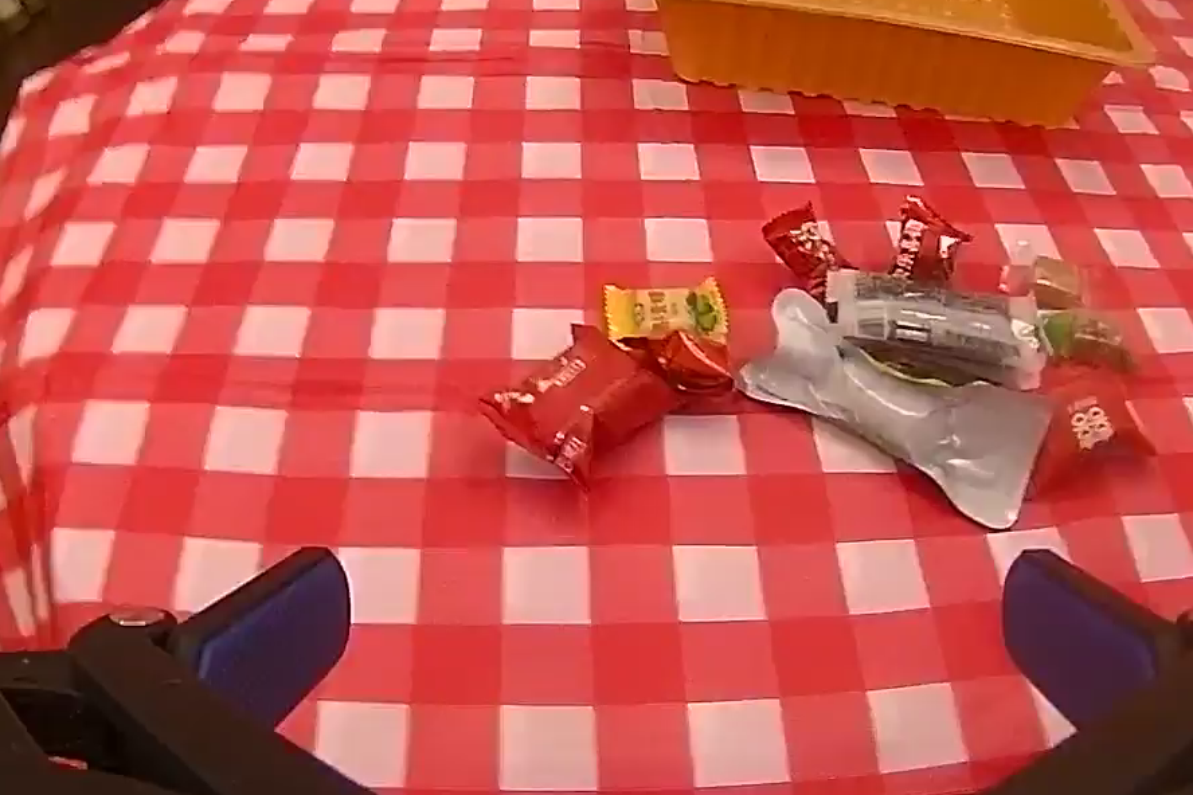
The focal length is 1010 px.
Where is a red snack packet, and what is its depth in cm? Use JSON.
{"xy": [595, 394], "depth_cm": 33.7}
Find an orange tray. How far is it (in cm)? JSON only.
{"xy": [939, 24], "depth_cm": 45.9}
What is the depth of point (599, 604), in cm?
31.0
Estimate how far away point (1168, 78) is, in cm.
58.6
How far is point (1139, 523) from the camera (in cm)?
34.3
